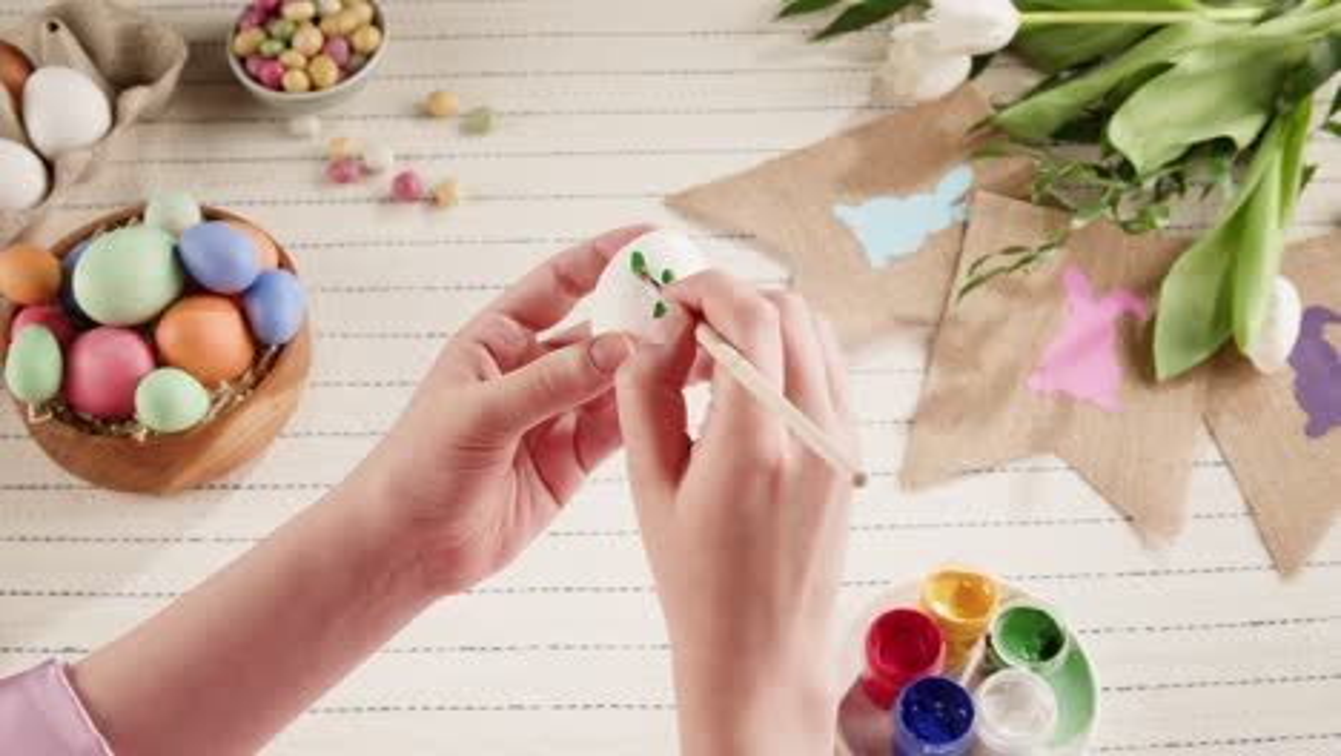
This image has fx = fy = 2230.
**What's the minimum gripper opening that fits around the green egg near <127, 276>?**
Around 4.9 cm.

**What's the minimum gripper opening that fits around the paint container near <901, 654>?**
Around 4.0 cm.

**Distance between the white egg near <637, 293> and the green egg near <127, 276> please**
Around 30.7 cm.

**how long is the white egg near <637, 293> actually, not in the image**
Around 5.9 cm.

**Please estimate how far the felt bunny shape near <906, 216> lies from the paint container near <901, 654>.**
Around 32.3 cm.

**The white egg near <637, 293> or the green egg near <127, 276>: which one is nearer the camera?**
The white egg.

